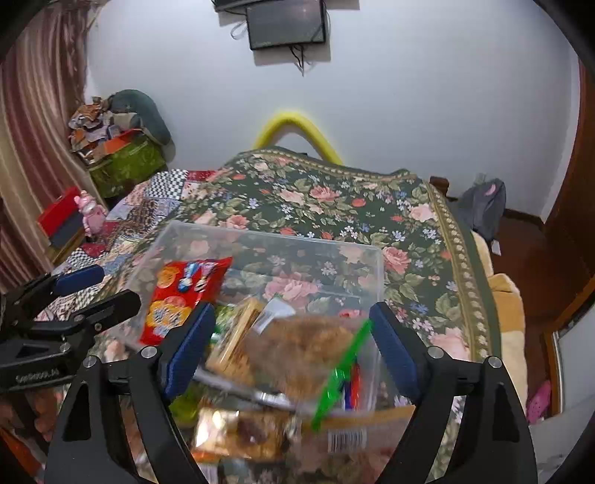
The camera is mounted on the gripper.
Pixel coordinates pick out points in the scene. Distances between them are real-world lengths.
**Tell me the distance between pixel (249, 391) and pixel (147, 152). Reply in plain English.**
Roughly 67 inches in a straight line.

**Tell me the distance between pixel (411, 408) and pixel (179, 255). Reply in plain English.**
Roughly 12 inches in a straight line.

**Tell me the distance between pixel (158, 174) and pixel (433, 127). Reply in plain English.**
Roughly 57 inches in a straight line.

